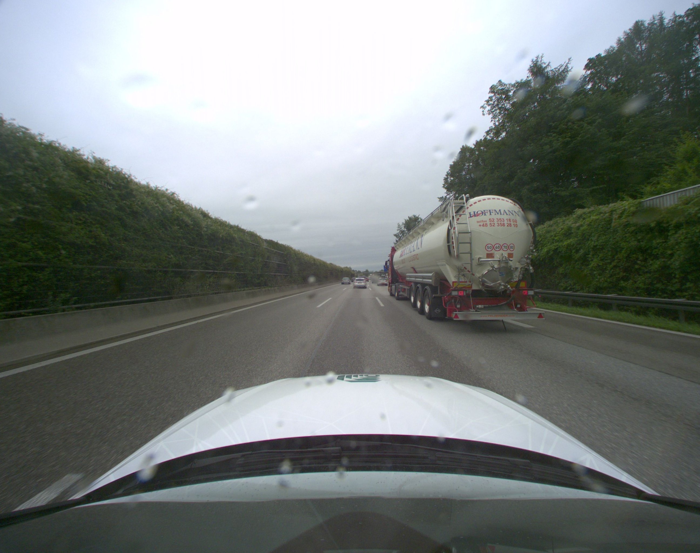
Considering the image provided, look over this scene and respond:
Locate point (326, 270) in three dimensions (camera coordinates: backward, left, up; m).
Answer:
(-49.12, 5.41, 0.82)

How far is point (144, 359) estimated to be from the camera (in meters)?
4.96

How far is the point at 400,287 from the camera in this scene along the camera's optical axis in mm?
15912

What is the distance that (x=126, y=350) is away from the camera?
572 centimetres

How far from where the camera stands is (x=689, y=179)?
9390 mm

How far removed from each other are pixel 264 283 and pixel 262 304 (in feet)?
15.8

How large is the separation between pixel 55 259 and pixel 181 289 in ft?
14.8

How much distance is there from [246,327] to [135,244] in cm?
440

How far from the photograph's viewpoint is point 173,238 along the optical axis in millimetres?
9756

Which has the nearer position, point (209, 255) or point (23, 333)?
point (23, 333)

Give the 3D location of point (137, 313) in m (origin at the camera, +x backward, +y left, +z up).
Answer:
(-7.61, 6.33, -1.09)

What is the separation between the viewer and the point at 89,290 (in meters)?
6.93

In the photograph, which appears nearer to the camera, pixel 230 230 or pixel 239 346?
pixel 239 346

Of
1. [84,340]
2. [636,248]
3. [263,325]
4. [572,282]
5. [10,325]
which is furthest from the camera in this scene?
[572,282]

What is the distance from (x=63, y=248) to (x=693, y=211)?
1738 centimetres

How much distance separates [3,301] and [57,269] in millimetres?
1103

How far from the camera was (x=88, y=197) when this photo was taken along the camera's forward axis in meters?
6.77

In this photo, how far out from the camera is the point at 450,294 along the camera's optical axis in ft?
26.7

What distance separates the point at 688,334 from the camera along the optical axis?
6568 millimetres

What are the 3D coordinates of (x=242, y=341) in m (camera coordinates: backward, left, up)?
(-6.35, 2.72, -1.59)

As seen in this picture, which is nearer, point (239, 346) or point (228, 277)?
point (239, 346)

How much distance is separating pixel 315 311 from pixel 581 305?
13300mm

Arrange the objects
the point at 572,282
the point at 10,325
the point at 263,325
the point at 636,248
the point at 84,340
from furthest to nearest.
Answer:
the point at 572,282, the point at 636,248, the point at 263,325, the point at 84,340, the point at 10,325
